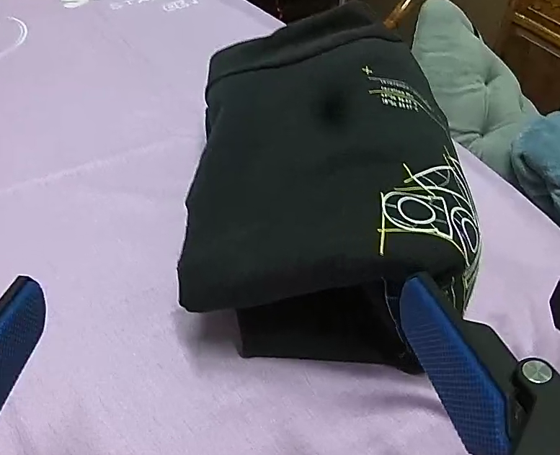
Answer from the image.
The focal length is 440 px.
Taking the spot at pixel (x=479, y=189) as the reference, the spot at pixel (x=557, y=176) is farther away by 14 centimetres.
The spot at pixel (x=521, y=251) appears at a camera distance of 32 centimetres.
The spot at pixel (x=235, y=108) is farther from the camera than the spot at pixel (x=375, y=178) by 4 centimetres.
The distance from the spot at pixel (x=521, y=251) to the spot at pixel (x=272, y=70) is 25 centimetres.
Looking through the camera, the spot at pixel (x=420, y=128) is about 20 centimetres away.
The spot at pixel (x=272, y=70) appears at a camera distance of 24 centimetres.
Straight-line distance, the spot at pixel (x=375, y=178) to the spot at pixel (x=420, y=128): 5 centimetres.
